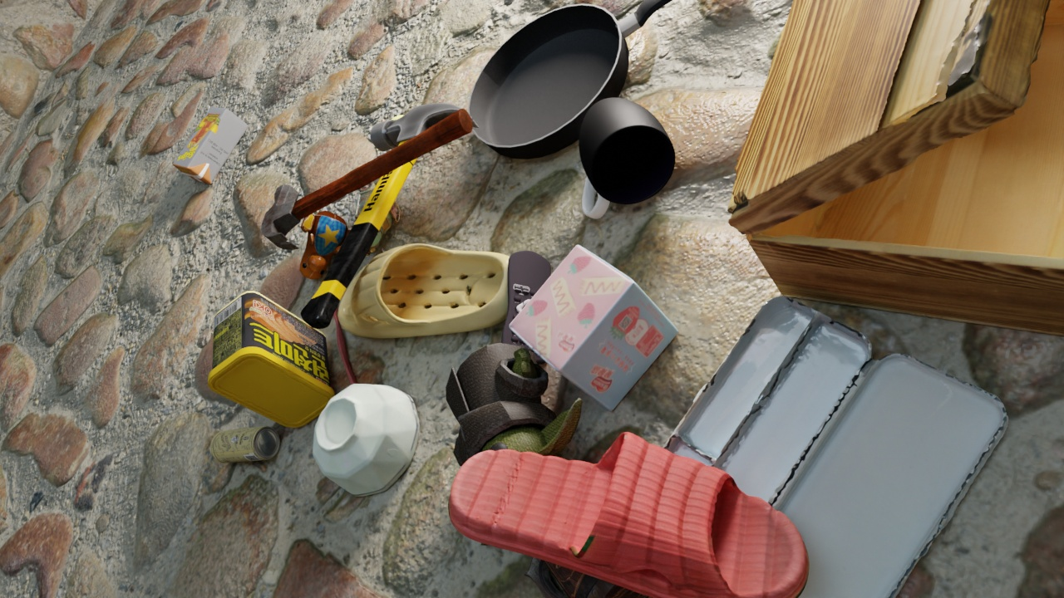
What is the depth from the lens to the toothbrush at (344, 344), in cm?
89.2
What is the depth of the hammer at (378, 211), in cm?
86.3
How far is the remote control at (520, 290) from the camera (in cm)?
74.4
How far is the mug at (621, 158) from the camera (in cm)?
75.7
